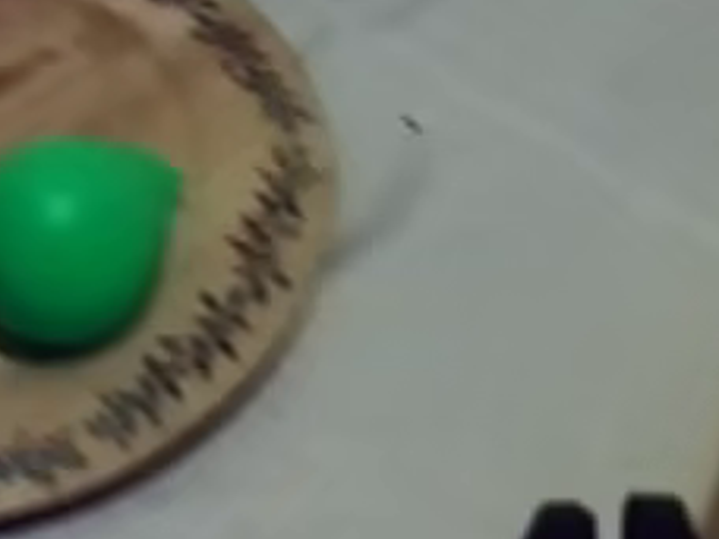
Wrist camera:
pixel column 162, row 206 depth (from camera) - 39.6 cm
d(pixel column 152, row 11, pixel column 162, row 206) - 13.4 cm
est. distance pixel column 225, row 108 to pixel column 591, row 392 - 17.4 cm
